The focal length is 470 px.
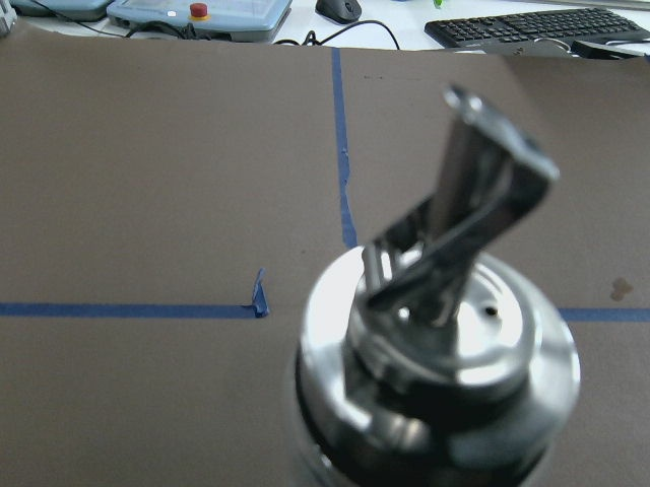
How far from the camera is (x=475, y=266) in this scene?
15.8 cm

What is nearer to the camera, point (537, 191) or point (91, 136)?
point (537, 191)

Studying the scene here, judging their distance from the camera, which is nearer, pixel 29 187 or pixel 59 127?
pixel 29 187

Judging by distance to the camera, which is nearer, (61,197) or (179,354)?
(179,354)

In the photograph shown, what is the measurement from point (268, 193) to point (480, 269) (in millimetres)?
226

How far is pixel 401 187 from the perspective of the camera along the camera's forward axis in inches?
15.25

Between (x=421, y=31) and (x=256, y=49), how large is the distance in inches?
17.68

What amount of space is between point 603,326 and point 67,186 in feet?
1.289

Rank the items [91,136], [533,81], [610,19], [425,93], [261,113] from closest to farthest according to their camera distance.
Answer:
[91,136]
[261,113]
[425,93]
[533,81]
[610,19]

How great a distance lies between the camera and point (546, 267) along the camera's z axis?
1.089 ft

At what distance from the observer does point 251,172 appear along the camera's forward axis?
15.28 inches

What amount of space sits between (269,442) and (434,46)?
0.782 metres

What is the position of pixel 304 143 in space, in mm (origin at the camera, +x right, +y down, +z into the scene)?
(-20, -89, 423)

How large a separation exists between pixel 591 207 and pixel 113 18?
810 millimetres

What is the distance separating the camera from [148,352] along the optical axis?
0.870ft

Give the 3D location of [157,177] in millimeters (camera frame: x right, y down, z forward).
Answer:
(-135, -52, 376)

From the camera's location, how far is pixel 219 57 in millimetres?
537

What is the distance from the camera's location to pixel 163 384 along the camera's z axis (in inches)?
9.93

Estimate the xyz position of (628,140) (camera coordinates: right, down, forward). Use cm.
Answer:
(29.8, -10.0, 46.3)

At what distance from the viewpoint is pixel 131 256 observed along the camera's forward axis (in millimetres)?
315

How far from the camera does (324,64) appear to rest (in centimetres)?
54.1

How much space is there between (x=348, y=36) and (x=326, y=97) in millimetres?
433

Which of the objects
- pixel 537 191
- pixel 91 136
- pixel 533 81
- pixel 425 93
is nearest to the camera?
pixel 537 191
